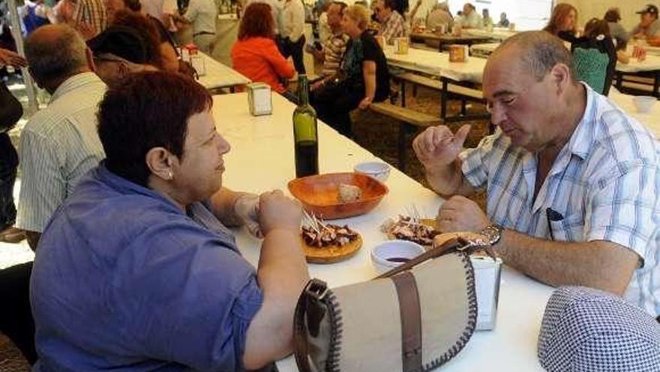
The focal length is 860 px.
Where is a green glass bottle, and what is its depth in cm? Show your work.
Position in the image: (305, 132)
Edge pixels: (302, 74), (307, 175)
Apparent size = √((307 − 302)² + (175 − 74)²) = 101 px
Actual size ≈ 30.6 cm
Distance = focal length × actual size ÷ apparent size = 860 × 30.6 ÷ 101 = 260.6 cm
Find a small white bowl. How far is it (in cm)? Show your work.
Position in the image: (394, 253)
Edge pixels: (371, 261), (422, 246)
Apparent size = √((422 − 371)² + (261 − 246)²) = 53 px
Actual size ≈ 12.3 cm
Distance = focal length × actual size ÷ apparent size = 860 × 12.3 ÷ 53 = 199.6 cm
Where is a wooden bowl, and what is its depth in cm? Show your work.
Position in the image: (328, 194)
Edge pixels: (291, 193), (385, 195)
Apparent size = √((385 − 291)² + (195 − 193)²) = 94 px
Actual size ≈ 26.3 cm
Distance = focal length × actual size ÷ apparent size = 860 × 26.3 ÷ 94 = 240.6 cm
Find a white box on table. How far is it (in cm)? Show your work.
Position in the image: (487, 290)
Edge pixels: (486, 256), (487, 330)
Apparent size = √((487 − 486)² + (330 − 256)²) = 74 px
Actual size ≈ 15.1 cm
Distance = focal length × actual size ÷ apparent size = 860 × 15.1 ÷ 74 = 175.5 cm
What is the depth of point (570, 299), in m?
1.679
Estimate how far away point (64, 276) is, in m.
1.718
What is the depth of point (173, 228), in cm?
172.1
